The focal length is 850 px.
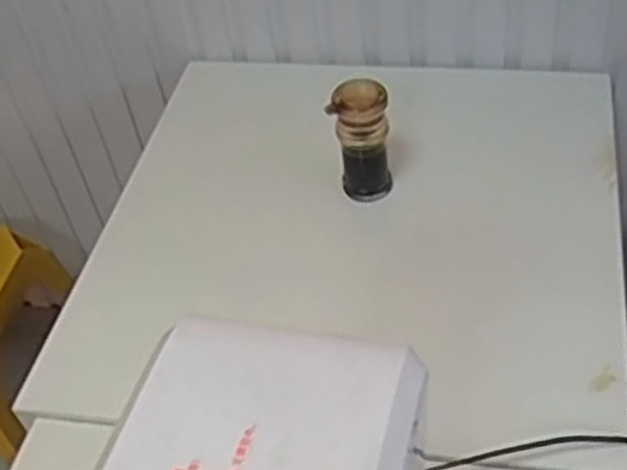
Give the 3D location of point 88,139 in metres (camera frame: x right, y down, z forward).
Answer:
(-0.378, -0.160, 1.444)

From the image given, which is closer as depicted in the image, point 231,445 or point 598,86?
point 231,445

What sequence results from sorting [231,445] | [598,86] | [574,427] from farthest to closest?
[598,86] > [574,427] > [231,445]

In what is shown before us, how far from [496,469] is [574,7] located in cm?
62.9

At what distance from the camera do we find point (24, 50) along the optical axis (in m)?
1.331

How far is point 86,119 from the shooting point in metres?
1.403

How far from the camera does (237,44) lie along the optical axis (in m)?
1.236

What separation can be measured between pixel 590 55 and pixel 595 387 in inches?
20.34

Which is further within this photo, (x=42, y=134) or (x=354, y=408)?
(x=42, y=134)

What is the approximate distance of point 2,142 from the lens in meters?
1.493

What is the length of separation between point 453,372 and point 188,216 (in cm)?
39.2

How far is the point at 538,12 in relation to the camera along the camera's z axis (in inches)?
43.56

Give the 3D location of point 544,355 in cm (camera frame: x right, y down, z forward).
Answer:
(23.1, 12.0, 83.6)

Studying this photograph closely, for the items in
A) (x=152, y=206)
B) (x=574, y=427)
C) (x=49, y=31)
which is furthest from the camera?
(x=49, y=31)

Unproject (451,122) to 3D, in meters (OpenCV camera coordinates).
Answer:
(0.200, -0.163, 1.223)

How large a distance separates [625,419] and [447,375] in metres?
0.170

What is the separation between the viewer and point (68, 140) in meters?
1.453

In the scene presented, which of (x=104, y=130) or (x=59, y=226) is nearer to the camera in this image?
(x=104, y=130)

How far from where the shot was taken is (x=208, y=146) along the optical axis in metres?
1.096

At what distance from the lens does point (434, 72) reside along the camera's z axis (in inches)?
46.92

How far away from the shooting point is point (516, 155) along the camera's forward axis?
1.224m

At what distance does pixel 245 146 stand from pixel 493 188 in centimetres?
38.8

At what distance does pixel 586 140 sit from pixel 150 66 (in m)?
0.659
